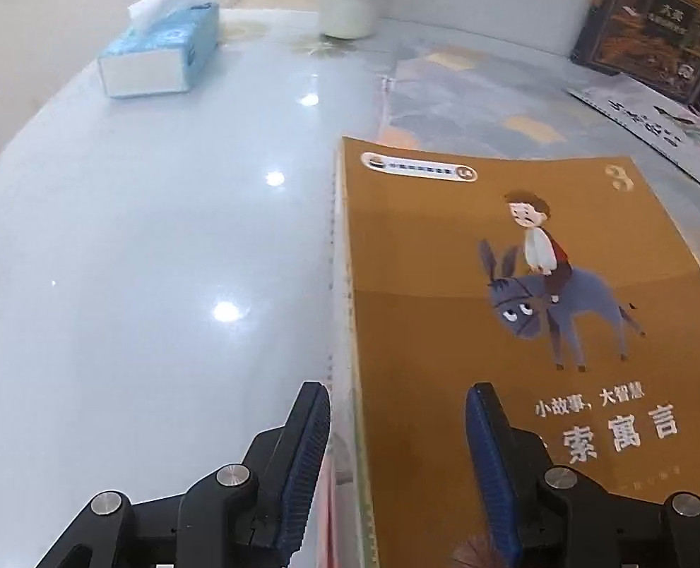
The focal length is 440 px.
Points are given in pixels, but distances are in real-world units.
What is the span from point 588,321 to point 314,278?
13.9 cm

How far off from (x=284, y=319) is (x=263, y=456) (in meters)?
0.130

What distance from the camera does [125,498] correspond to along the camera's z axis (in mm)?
71

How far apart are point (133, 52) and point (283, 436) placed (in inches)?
14.50

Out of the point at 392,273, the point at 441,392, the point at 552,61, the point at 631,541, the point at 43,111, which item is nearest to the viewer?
the point at 631,541

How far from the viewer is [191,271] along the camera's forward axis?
0.764 ft

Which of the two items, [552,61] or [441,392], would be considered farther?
[552,61]

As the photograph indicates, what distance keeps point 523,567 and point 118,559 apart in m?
0.072

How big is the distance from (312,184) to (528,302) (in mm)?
170

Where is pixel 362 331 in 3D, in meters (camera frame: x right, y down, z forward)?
(0.004, 0.016, 0.141)

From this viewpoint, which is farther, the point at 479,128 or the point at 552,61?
the point at 552,61

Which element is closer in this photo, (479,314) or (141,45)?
(479,314)

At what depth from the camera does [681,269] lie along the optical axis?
15.9cm

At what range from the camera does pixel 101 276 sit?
8.99 inches

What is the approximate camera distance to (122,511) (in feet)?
0.219

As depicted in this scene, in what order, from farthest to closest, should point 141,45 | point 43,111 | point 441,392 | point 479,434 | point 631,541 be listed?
point 43,111 → point 141,45 → point 441,392 → point 479,434 → point 631,541

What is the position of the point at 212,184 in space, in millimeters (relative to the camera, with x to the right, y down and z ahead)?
(-93, -66, 276)

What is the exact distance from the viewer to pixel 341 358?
0.138m

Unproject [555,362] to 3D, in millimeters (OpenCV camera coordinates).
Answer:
(72, 28, 140)

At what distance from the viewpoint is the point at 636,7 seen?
37.3cm

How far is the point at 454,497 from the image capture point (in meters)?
0.113

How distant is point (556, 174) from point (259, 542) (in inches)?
8.11

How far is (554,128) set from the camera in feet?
1.111
